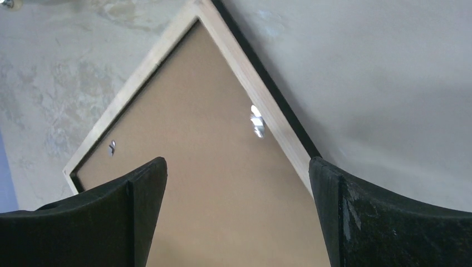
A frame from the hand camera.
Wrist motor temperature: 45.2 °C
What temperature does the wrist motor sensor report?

45.2 °C

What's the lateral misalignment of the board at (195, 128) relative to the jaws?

4.1 cm to the left

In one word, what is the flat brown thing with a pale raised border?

Board

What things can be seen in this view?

Two black gripper fingers, a framed brown panel, a grey surface

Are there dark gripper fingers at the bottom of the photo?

Yes, two of them.

